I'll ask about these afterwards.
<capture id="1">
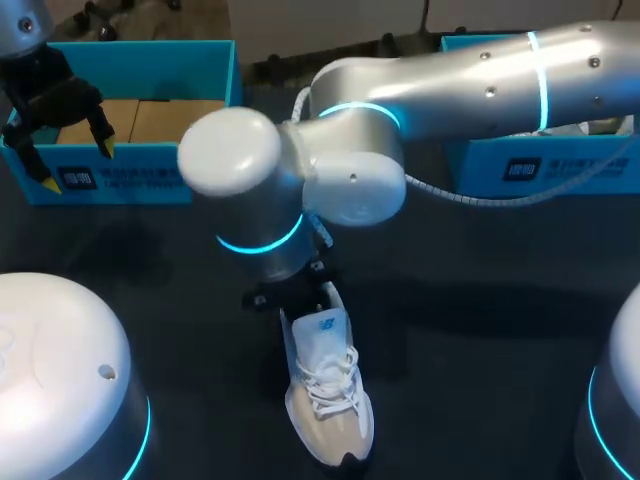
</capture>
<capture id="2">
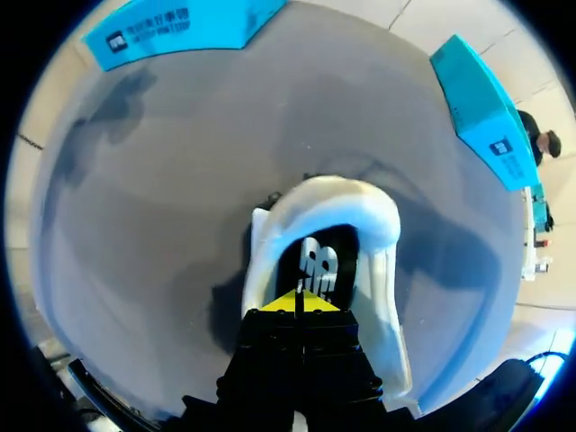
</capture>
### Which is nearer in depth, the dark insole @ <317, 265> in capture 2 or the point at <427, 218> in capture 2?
the dark insole @ <317, 265> in capture 2

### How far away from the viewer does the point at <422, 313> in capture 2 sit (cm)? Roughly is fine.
around 20 cm

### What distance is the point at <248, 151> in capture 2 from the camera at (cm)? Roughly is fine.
around 17 cm

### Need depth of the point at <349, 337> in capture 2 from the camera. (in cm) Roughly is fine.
around 7 cm

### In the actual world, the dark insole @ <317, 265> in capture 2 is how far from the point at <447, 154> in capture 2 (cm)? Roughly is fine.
around 30 cm

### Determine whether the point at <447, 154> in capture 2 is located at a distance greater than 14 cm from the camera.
yes

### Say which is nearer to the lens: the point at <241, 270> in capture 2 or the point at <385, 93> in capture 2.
the point at <241, 270> in capture 2

